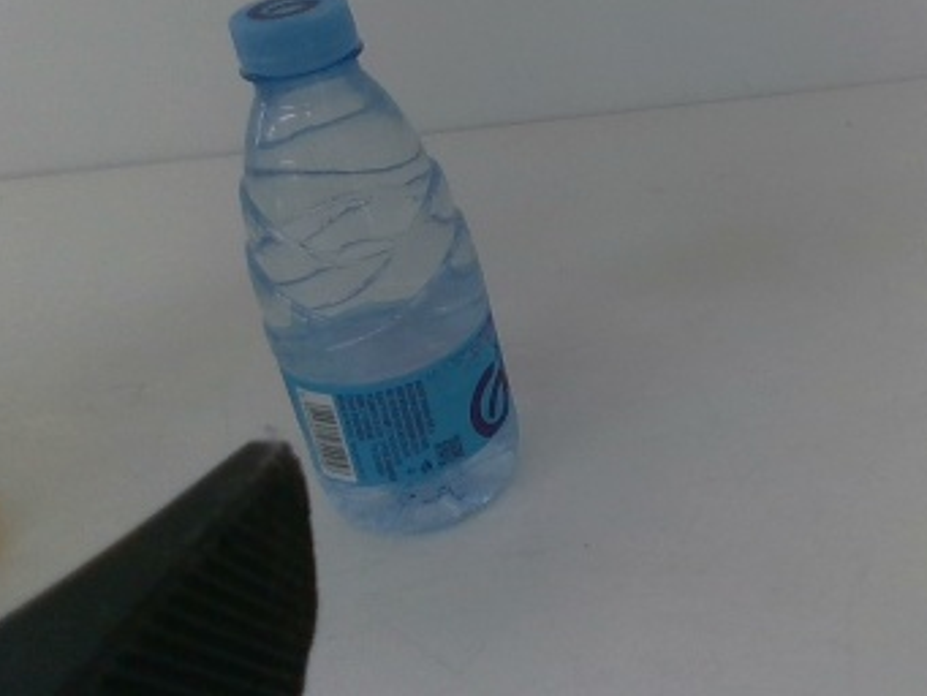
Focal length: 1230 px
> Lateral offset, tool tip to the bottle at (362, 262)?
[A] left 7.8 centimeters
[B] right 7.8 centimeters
[A] left 7.8 centimeters
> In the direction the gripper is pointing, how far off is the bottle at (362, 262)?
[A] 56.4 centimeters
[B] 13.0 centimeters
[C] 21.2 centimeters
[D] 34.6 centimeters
[C] 21.2 centimeters
